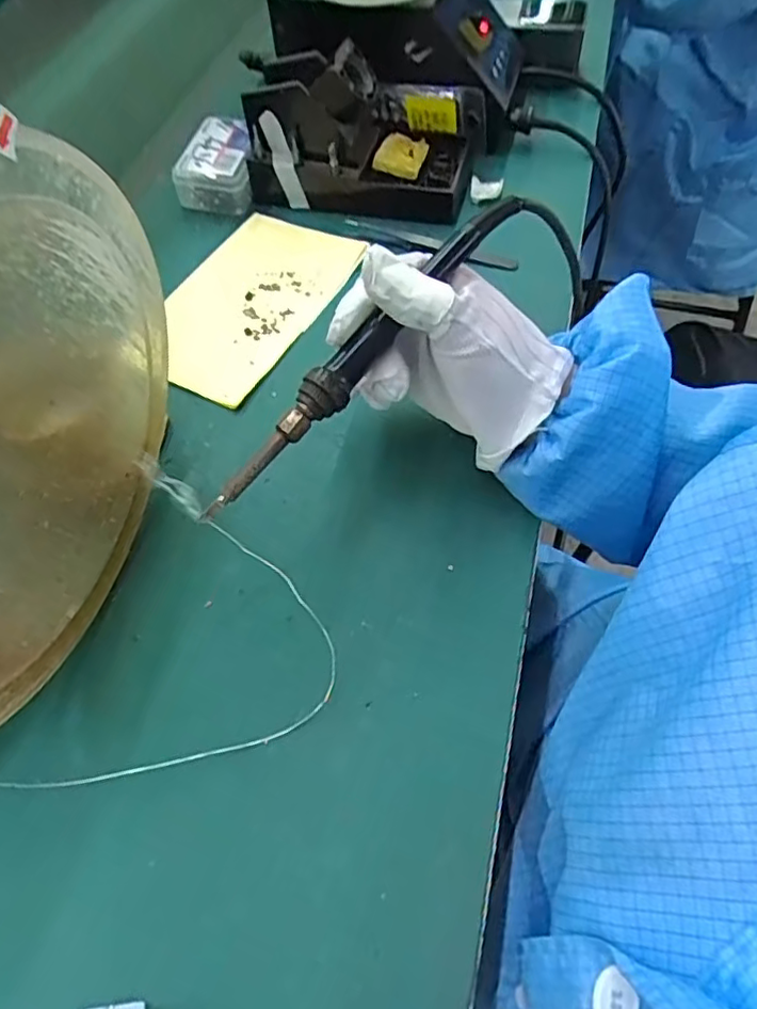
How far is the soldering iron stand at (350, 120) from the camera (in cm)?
48.9
